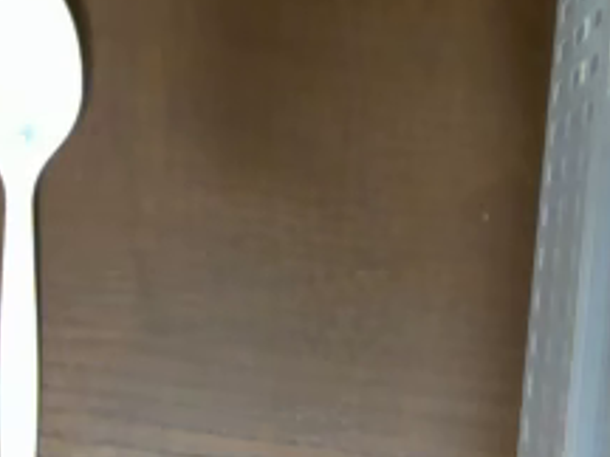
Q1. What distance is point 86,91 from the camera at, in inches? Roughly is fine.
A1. 12 in

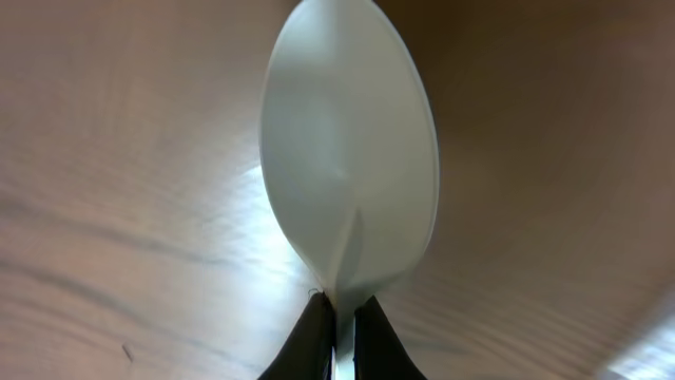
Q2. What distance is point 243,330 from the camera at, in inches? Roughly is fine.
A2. 8 in

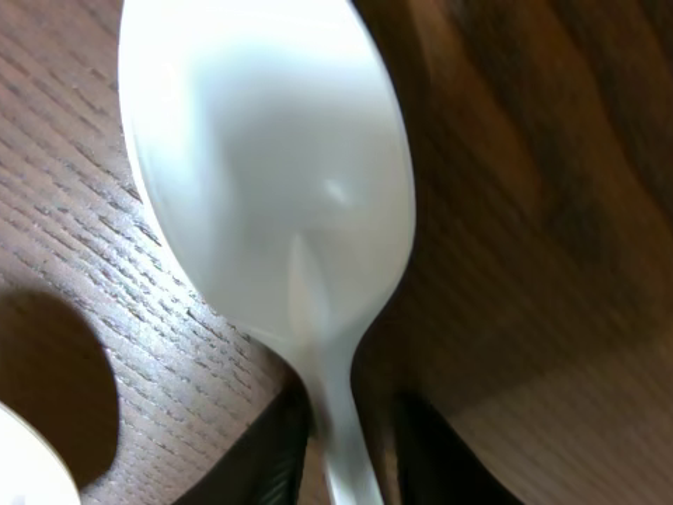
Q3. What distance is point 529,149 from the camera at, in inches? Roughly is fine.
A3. 3 in

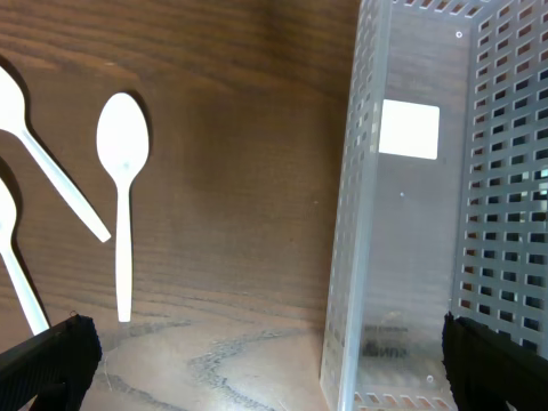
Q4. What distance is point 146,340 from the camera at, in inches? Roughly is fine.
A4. 11 in

